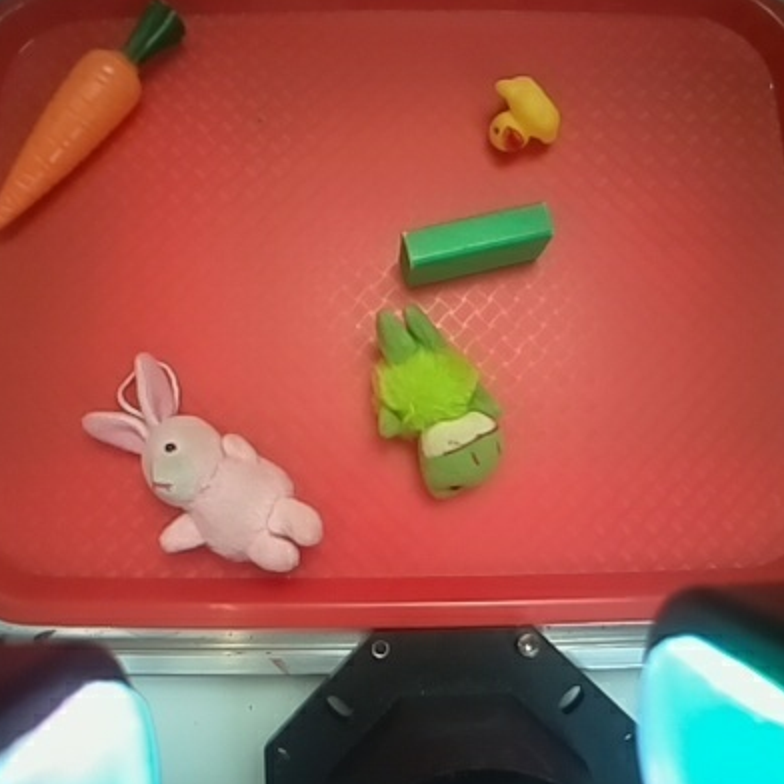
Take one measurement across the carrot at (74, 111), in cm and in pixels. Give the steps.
True size ≈ 3.0 cm
Edges: (55, 96), (105, 136)
Apparent size = √((105 − 55)² + (136 − 96)²) = 64 px
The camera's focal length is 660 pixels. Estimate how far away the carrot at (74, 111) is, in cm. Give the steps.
Depth = focal length × true size ÷ apparent size = 660 × 3.0 ÷ 64 = 30.9 cm
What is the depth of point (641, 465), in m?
0.304
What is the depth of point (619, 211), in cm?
31.4
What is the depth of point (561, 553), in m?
0.298
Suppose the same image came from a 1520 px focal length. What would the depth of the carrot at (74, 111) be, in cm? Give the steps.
Depth = focal length × true size ÷ apparent size = 1520 × 3.0 ÷ 64 = 71.2 cm
